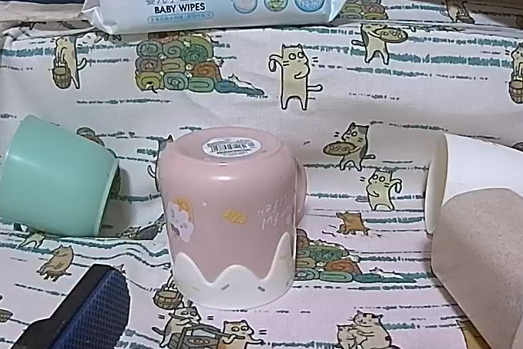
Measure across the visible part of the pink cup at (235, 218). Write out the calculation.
Real size ≈ 7.9 cm
Edges: (166, 218), (299, 218)
Apparent size = 299 − 166 = 133 px
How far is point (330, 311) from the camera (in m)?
0.272
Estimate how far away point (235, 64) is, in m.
0.371
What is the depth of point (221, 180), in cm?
24.6
